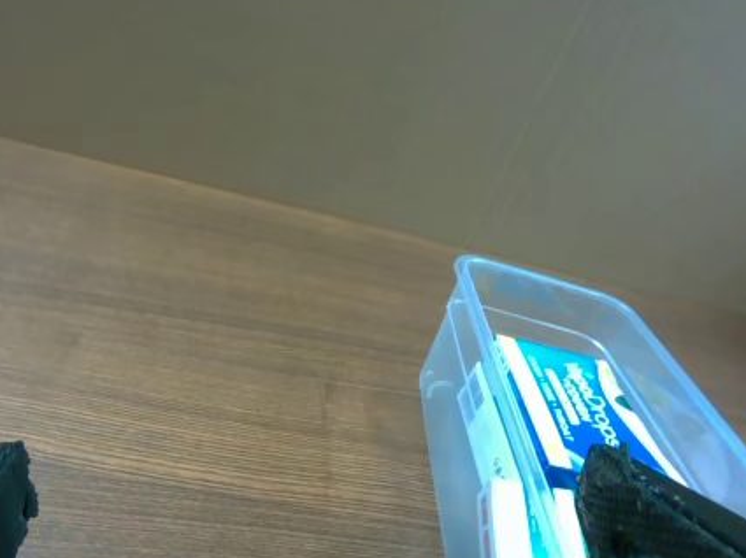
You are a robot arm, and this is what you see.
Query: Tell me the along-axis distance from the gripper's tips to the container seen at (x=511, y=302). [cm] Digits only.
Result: 27.3
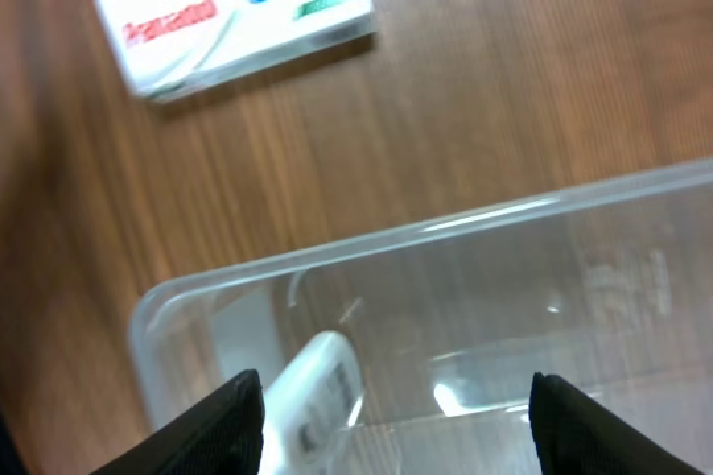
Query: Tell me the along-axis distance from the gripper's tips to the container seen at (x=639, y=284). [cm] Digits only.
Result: 12.7
